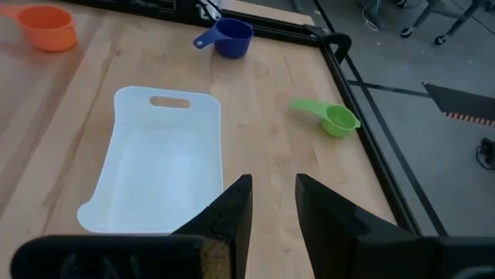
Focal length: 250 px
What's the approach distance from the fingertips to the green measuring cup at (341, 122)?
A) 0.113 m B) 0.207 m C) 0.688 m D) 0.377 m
D
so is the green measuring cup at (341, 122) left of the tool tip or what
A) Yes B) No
B
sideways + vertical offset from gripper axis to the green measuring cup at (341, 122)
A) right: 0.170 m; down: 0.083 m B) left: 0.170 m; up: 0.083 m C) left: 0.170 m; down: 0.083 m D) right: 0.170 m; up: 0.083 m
A
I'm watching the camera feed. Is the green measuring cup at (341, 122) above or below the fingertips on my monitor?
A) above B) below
A
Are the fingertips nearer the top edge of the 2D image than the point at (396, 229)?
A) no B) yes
B
